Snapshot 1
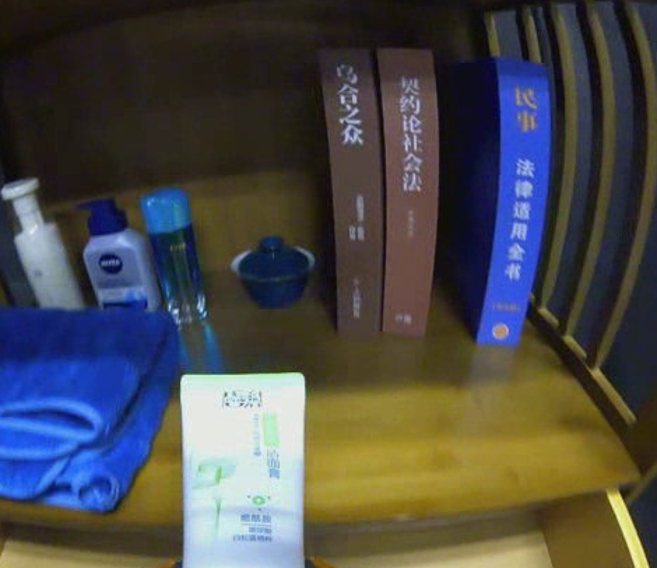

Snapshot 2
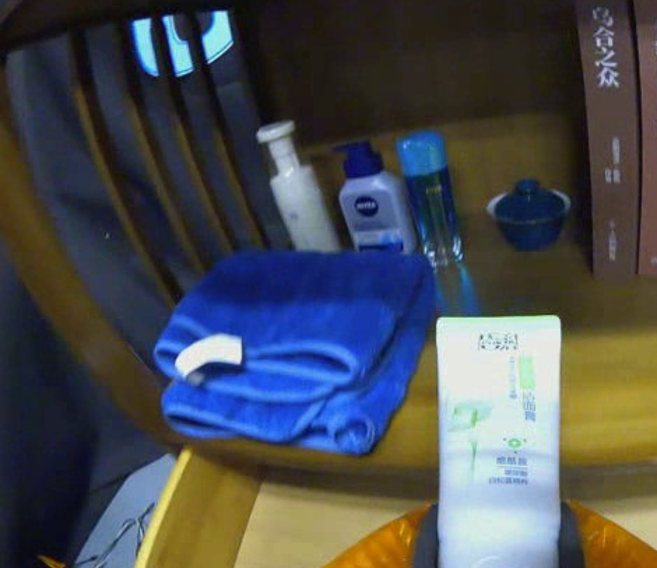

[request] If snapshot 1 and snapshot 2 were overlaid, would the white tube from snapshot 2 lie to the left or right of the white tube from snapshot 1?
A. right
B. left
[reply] A. right
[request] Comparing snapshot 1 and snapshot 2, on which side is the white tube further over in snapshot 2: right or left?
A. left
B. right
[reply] B. right
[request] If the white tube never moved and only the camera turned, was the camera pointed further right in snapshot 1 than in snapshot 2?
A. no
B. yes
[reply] B. yes
